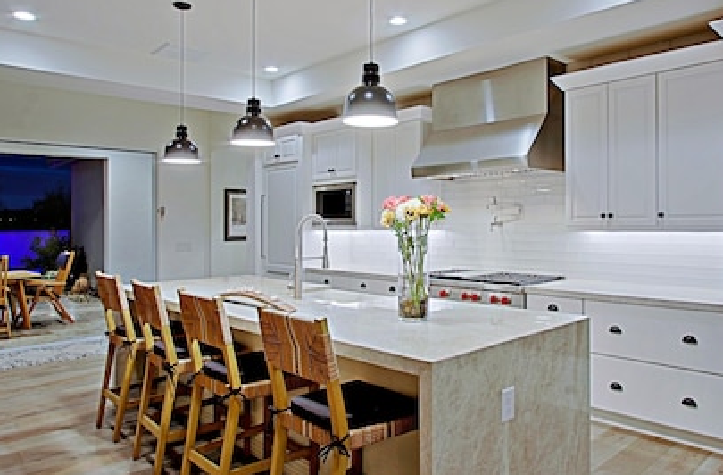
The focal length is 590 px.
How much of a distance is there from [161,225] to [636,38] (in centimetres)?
572

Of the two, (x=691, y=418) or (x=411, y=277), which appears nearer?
(x=411, y=277)

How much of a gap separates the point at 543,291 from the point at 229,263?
5.11 meters

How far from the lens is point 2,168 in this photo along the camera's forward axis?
9.15m

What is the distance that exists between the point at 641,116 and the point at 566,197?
30.6 inches

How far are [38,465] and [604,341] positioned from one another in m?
3.36

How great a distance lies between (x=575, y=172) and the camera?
4.06 metres

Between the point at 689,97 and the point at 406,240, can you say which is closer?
the point at 406,240

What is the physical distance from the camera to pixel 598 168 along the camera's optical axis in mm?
3914

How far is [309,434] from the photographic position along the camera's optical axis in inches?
83.4

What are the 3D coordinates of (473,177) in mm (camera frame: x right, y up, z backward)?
(970, 515, -4946)

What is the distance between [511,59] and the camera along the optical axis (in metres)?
4.31

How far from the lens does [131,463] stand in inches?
133

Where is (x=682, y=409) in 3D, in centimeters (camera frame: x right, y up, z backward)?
(185, -99, -330)

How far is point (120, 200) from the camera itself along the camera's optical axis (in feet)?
24.3

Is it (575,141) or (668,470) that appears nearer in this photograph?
(668,470)

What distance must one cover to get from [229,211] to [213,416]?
452 centimetres

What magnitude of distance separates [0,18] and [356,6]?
2663mm

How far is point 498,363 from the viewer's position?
7.09 feet

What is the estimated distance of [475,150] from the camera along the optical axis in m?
4.48

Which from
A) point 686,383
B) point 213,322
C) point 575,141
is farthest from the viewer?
point 575,141

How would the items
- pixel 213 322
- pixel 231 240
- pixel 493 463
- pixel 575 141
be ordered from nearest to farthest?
pixel 493 463, pixel 213 322, pixel 575 141, pixel 231 240

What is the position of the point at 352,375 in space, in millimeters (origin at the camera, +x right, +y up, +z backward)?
(-35, -635, -2736)
